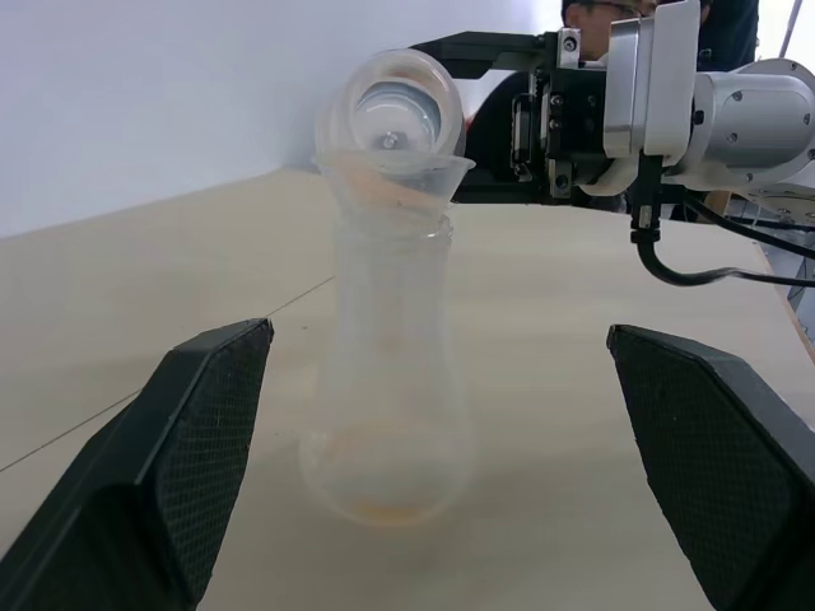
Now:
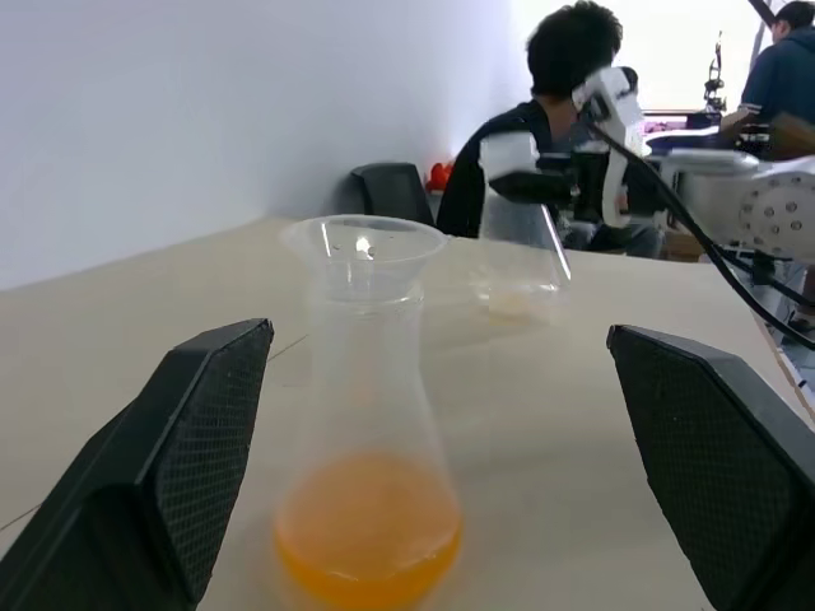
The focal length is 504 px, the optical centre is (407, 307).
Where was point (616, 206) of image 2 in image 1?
moved
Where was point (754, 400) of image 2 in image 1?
on the gripper
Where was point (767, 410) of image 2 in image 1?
on the gripper
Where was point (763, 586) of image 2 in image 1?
on the gripper
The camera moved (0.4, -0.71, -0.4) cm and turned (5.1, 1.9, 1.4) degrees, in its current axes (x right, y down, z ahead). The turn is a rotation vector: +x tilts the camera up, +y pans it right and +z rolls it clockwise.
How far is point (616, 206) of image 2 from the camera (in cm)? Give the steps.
In image 1: it moved, so can't triangulate
Depth by eye ≈ 34.3 cm
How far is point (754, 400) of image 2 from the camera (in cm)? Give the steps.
In image 1: it moves with the camera, so can't triangulate
Depth by eye ≈ 6.6 cm
